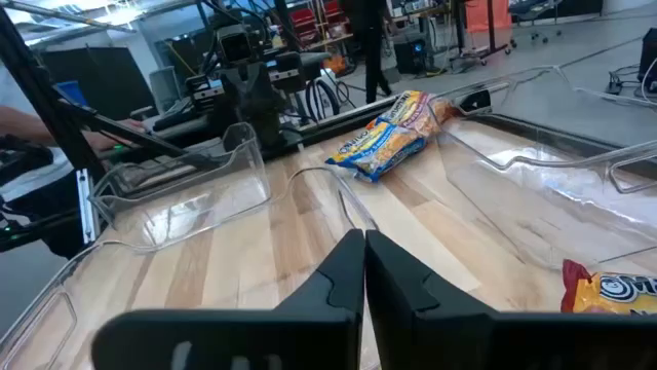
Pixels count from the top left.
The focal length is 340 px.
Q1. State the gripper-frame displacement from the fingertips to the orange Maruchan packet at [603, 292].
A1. right: 16.5 cm, down: 8.5 cm and forward: 8.3 cm

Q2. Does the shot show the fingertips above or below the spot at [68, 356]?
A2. above

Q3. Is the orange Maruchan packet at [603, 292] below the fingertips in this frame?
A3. yes

